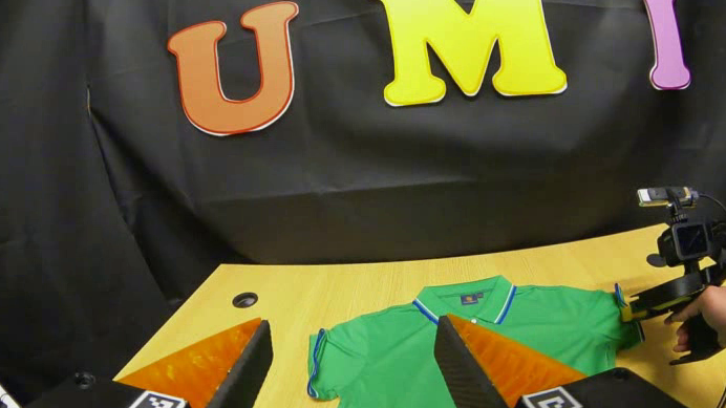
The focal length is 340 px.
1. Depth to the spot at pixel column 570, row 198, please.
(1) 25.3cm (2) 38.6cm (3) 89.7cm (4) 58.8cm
(4) 58.8cm
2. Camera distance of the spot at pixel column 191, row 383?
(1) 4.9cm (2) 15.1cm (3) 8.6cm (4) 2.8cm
(3) 8.6cm
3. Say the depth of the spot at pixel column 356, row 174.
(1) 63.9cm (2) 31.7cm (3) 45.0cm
(1) 63.9cm
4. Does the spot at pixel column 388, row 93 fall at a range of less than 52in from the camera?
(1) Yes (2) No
(1) Yes
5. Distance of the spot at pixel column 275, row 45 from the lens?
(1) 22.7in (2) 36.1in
(1) 22.7in
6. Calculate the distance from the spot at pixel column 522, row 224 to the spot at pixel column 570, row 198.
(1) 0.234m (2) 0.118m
(2) 0.118m
